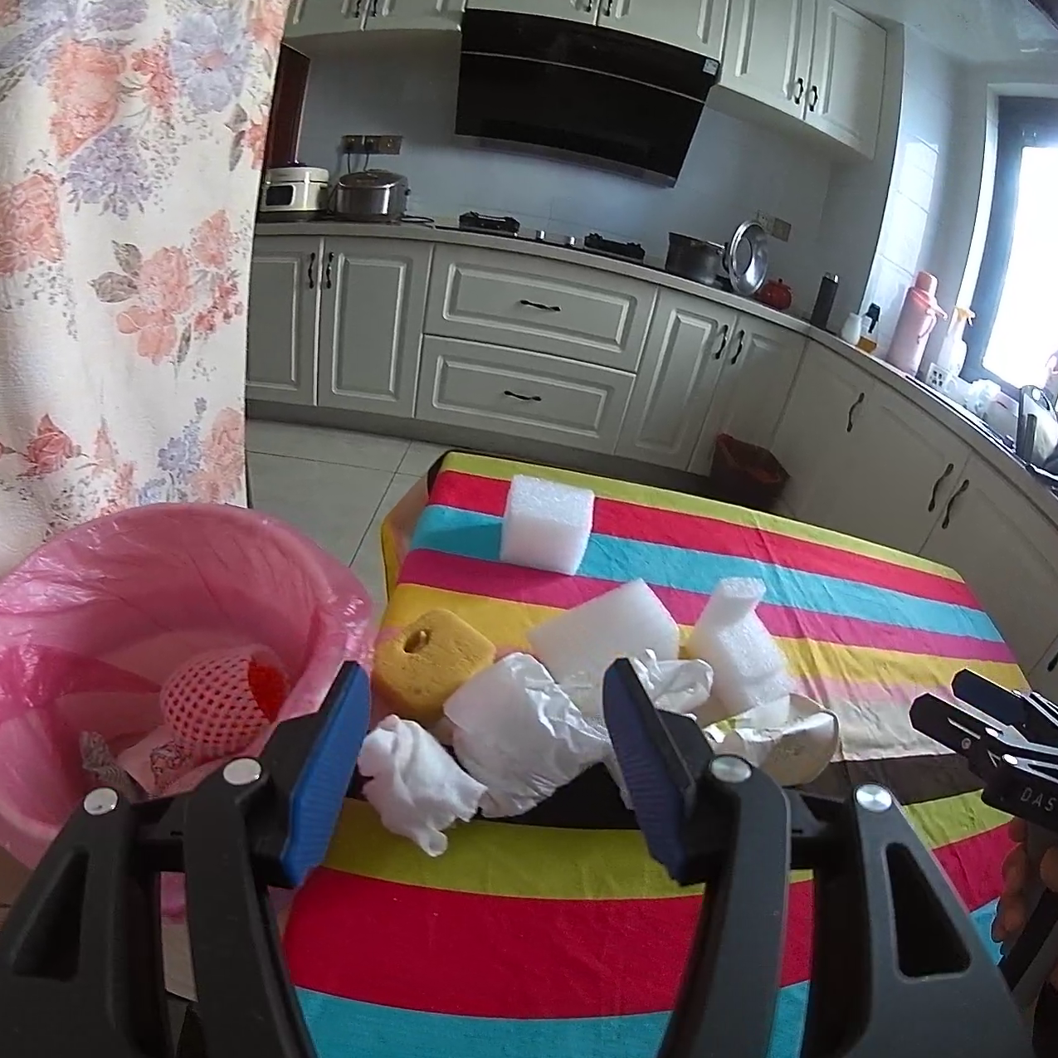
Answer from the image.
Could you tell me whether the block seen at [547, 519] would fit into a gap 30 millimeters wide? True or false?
False
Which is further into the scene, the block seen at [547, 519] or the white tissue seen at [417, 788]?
It would be the block.
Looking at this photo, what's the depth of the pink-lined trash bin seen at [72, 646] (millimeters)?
272 millimeters from the camera.
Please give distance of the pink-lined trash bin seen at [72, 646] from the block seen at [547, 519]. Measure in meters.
roughly 0.374 meters
